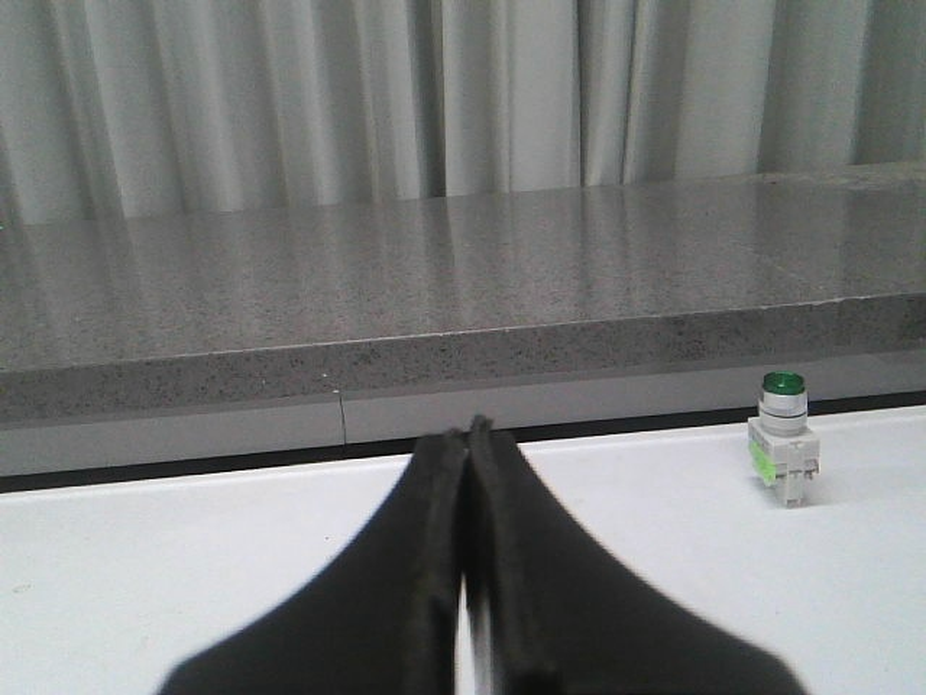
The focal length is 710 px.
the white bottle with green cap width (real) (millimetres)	39
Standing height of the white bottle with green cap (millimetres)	81
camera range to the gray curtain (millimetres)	1053
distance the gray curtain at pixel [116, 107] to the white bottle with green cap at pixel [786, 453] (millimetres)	1017
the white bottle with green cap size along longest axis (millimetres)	84
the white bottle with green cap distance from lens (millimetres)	435
